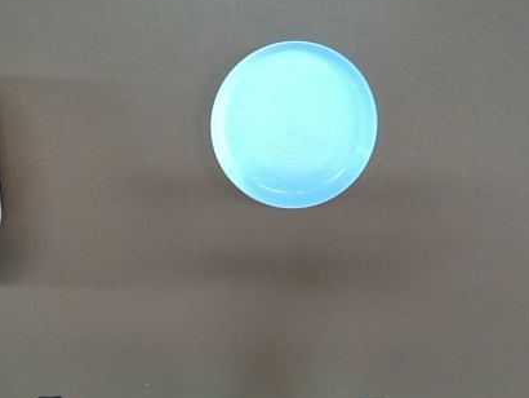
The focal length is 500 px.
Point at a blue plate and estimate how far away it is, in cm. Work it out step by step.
Pixel: (294, 111)
Edge pixels: (210, 124), (376, 124)
Apparent span = 376 − 210 = 166 px
Actual span ≈ 18.5 cm
Distance from the camera = focal length × actual span ÷ apparent span = 500 × 18.5 ÷ 166 = 55.7 cm
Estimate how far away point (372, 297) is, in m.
0.64
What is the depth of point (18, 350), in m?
0.68
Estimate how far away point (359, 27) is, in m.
0.54
